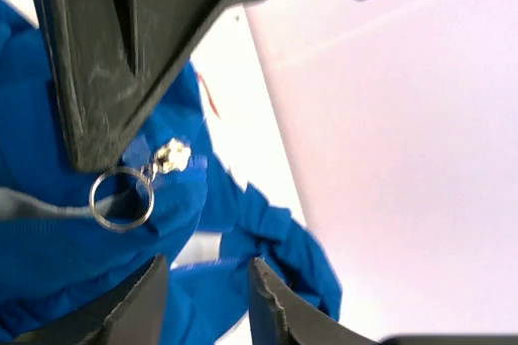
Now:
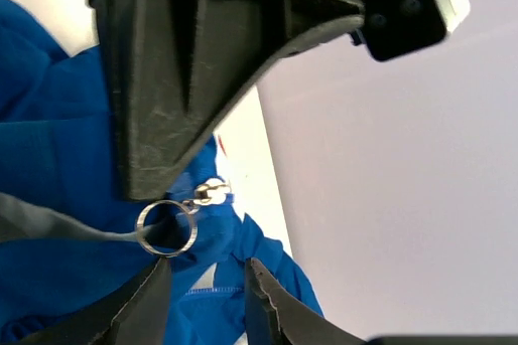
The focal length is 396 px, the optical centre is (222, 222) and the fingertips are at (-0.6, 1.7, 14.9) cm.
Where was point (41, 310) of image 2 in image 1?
[18, 293]
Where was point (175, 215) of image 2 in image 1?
[135, 185]
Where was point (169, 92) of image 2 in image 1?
[110, 46]
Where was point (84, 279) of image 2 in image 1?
[52, 259]
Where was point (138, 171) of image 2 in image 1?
[83, 138]
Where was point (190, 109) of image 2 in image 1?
[137, 64]
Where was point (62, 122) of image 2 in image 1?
out of view
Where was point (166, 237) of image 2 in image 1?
[130, 209]
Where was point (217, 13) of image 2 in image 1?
out of view
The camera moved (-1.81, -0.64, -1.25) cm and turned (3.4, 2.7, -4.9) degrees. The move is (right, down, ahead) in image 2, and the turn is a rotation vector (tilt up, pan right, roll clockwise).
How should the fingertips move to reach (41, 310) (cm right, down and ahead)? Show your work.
In image 1: (18, 293)
Lens distortion: small
With the camera's turn undone = (18, 293) rotated by (-3.4, -2.7, 4.9) degrees = (-15, 300)
Parallax in x = -15 - 41 = -56 px
Pixels from centre = -15 - 222 = -237 px
Depth = (focal length · move right - pixels from centre · move ahead) / parallax = (396 · (-1.81) - (-237) · (-1.25)) / (-56) = (-716.76 - 296.25) / (-56) = -1013.01 / (-56) = 18.1 cm
Right of the camera = (x - centre x) · depth / focal length = (41 - 222) · 18.1 / 396 = -8.3 cm
Down from the camera = (y - centre y) · depth / focal length = (310 - 222) · 18.1 / 396 = 4.0 cm
Offset = (right, down, depth) - fingertips = (-8.3, 4.0, 18.1) - (-0.6, 1.7, 14.9) = (-7.7, 2.3, 3.2) cm
Would the fingertips close on that exact spot? no
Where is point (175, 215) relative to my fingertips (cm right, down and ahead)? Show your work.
In image 1: (135, 185)
Lens distortion: small
With the camera's turn undone = (135, 185) rotated by (-3.4, -2.7, 4.9) degrees = (118, 200)
Parallax in x = 118 - 175 = -57 px
Pixels from centre = 118 - 222 = -104 px
Depth = (focal length · move right - pixels from centre · move ahead) / parallax = (396 · (-1.81) - (-104) · (-1.25)) / (-57) = (-716.76 - 130) / (-57) = -846.76 / (-57) = 14.9 cm
Right of the camera = (x - centre x) · depth / focal length = (175 - 222) · 14.9 / 396 = -1.8 cm
Down from the camera = (y - centre y) · depth / focal length = (215 - 222) · 14.9 / 396 = -0.3 cm
Offset = (right, down, depth) - fingertips = (-1.8, -0.3, 14.9) - (-0.6, 1.7, 14.9) = (-1.2, -2.0, 0.0) cm
Would the fingertips close on that exact spot? maybe
